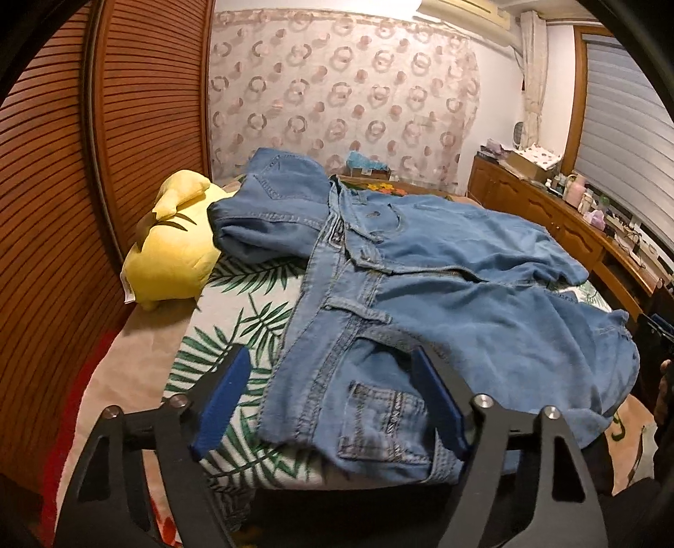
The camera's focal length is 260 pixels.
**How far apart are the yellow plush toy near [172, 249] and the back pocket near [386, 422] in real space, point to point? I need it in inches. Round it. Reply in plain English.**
From the yellow plush toy near [172, 249] to the back pocket near [386, 422] it is 17 inches.

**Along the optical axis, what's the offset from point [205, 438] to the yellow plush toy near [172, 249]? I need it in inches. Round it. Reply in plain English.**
The front-to-back separation from point [205, 438] back to the yellow plush toy near [172, 249] is 14 inches.

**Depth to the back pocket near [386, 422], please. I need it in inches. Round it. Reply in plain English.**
The distance between the lens and the back pocket near [386, 422] is 6 inches.

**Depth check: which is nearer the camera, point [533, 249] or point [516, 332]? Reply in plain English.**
In the comparison between point [533, 249] and point [516, 332], the closer to the camera is point [516, 332].

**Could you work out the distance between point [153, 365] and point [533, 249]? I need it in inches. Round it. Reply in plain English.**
From point [153, 365] to point [533, 249] it is 28 inches.

